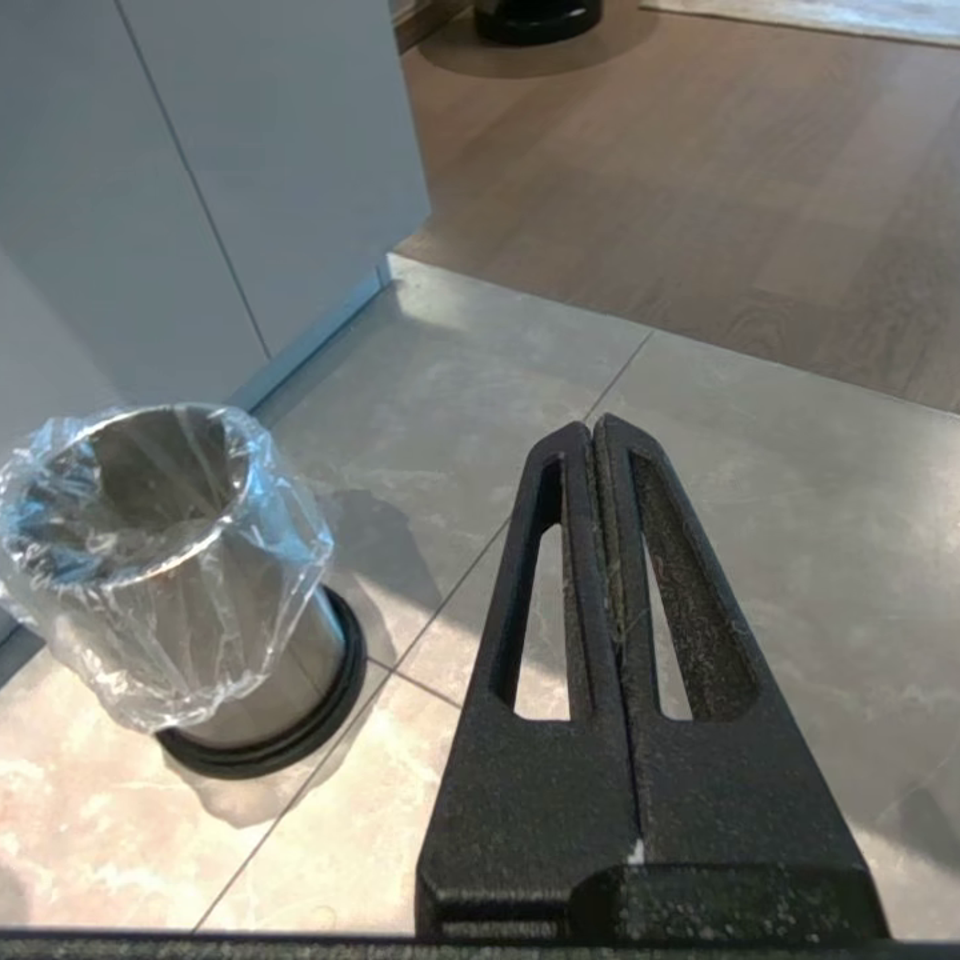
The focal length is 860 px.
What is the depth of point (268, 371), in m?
1.085
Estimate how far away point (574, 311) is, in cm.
118.7
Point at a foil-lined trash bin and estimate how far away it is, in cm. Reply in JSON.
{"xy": [162, 574], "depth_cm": 61.0}
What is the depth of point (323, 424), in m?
1.098
